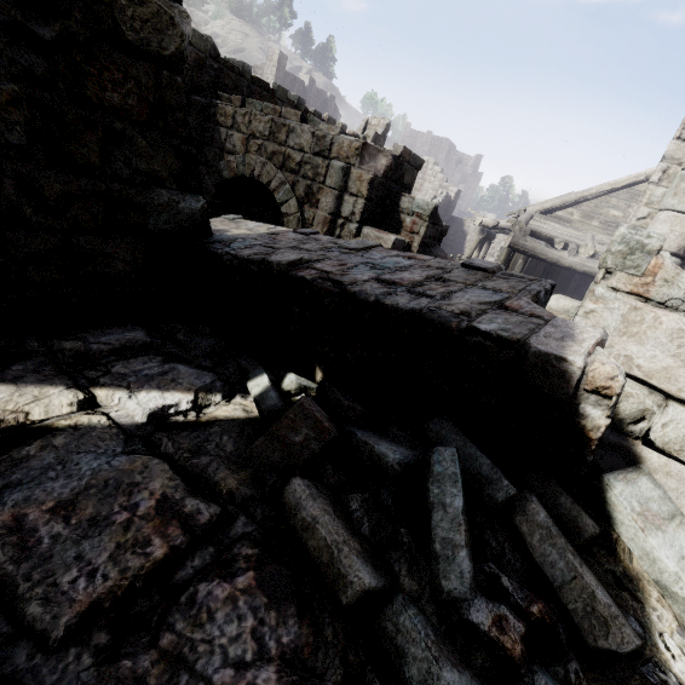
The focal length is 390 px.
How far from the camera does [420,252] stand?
8636 mm

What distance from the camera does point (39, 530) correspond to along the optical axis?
1767 millimetres

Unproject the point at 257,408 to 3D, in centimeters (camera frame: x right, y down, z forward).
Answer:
(-62, 49, 285)

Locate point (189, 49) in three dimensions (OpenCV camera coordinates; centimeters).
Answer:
(-356, -687, 955)

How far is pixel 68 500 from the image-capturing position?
76.6 inches

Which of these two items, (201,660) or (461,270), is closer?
(201,660)

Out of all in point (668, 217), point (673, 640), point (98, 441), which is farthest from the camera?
point (668, 217)

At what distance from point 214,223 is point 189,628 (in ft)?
16.1

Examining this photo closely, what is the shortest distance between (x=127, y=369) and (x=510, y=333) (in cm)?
284

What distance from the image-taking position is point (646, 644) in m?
1.61

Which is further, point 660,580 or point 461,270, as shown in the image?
point 461,270

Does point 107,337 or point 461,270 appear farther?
point 107,337

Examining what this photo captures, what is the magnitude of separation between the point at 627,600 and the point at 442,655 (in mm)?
1029

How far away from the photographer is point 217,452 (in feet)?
8.36

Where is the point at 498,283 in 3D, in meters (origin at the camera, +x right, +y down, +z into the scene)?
(1.18, -0.44, 2.90)

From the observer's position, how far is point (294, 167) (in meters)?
8.82

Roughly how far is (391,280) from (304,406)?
120 centimetres

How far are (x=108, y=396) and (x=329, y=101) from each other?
49561mm

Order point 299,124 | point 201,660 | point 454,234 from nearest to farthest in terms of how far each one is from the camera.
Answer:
point 201,660, point 299,124, point 454,234

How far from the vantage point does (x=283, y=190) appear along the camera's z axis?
8961 mm

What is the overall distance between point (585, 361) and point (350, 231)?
702 cm

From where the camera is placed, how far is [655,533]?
190 centimetres

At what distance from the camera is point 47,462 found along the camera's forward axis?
212 cm
